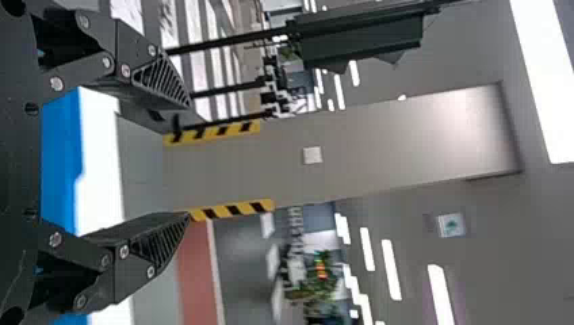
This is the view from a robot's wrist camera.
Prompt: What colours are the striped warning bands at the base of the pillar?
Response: Yellow and black

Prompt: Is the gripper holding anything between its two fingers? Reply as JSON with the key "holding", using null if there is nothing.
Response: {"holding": null}

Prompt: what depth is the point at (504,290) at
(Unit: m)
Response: 2.52

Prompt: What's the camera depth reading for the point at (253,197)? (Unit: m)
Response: 2.21

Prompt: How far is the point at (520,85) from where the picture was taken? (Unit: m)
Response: 2.03

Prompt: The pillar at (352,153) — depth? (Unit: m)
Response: 2.21

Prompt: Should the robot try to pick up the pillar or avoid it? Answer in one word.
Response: Avoid

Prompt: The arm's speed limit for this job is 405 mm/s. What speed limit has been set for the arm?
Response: 405 mm/s

